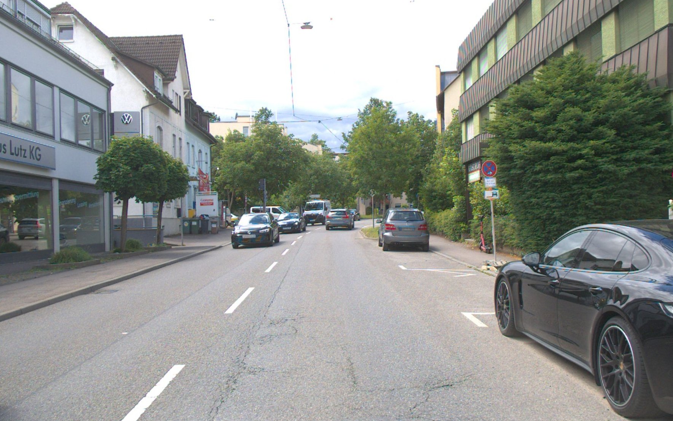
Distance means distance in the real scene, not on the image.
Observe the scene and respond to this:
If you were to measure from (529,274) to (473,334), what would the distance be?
38.0 inches

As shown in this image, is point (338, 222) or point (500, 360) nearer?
point (500, 360)

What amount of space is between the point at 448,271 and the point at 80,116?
797 inches

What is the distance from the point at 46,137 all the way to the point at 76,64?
4.10 metres

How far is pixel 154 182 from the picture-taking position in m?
22.4

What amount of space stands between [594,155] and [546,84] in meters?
2.40

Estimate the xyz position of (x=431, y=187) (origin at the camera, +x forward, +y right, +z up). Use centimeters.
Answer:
(3387, 526, 119)

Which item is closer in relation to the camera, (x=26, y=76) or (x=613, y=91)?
(x=613, y=91)

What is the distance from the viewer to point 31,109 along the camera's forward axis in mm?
21172

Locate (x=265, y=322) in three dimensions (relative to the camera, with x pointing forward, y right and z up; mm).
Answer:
(8402, -964, -1453)

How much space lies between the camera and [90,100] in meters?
26.2

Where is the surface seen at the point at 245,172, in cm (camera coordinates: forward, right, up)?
(5561, -818, 325)

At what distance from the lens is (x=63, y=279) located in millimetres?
14094

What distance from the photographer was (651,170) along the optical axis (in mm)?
14470

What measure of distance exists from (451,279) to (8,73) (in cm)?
1533

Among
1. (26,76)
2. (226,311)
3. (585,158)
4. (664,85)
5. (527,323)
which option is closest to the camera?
(527,323)

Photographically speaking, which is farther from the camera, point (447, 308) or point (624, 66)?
point (624, 66)

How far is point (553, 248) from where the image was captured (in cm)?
655

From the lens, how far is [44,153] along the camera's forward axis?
21.4 meters

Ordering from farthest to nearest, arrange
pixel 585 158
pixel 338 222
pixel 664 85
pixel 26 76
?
pixel 338 222
pixel 26 76
pixel 664 85
pixel 585 158

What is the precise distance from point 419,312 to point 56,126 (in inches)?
734

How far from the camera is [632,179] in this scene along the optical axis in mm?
14425

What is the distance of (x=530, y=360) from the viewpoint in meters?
6.17
